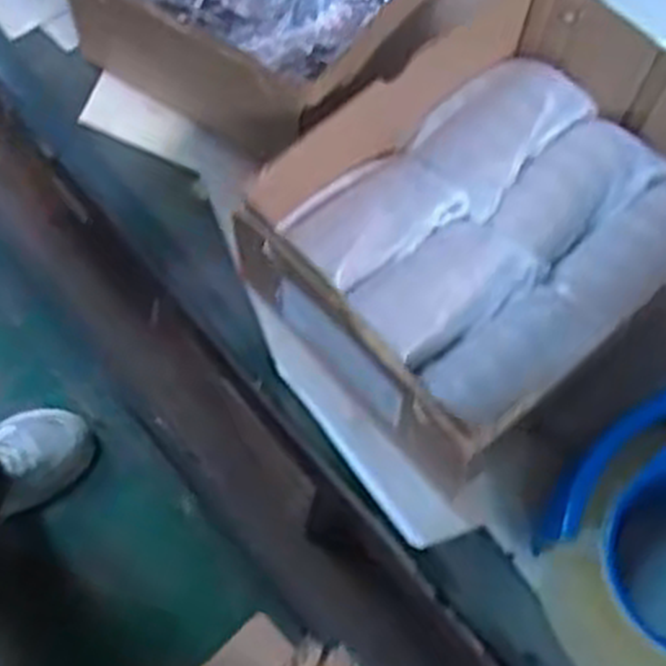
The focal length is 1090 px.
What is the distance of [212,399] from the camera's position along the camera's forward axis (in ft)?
2.940

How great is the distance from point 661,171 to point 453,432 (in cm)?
19.3

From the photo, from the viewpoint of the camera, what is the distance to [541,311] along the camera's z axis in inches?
19.96

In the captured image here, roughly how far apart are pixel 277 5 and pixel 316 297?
173mm

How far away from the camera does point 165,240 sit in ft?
1.815

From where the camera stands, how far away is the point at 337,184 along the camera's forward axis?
529 millimetres

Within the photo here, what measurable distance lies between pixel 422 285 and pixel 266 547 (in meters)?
0.470

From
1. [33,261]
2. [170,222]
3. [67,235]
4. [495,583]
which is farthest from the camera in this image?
[33,261]

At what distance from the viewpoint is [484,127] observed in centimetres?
54.4

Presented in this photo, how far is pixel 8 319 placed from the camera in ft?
4.421

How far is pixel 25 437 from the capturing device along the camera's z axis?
122.3 centimetres

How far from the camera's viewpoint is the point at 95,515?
4.191 feet

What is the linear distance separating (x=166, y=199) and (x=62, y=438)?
2.428 ft

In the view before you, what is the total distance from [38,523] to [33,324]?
248 millimetres

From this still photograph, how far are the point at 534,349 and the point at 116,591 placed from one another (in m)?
0.860

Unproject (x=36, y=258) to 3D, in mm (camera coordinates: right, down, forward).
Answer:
(-289, -72, 1039)

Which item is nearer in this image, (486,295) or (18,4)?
(486,295)

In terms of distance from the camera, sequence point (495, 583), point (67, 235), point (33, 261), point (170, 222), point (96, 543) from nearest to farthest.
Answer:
1. point (495, 583)
2. point (170, 222)
3. point (67, 235)
4. point (33, 261)
5. point (96, 543)

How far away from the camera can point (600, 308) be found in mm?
500

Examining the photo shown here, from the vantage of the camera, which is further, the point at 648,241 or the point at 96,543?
the point at 96,543

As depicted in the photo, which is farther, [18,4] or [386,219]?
[18,4]

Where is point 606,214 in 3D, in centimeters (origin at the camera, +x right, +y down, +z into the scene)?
(13.0, -5.7, 52.7)

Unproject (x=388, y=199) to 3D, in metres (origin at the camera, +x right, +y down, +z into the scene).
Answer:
(0.027, -0.065, 0.525)
